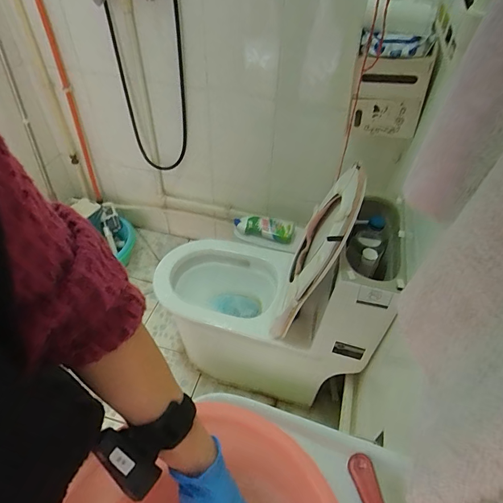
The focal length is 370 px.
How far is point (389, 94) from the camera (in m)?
1.053
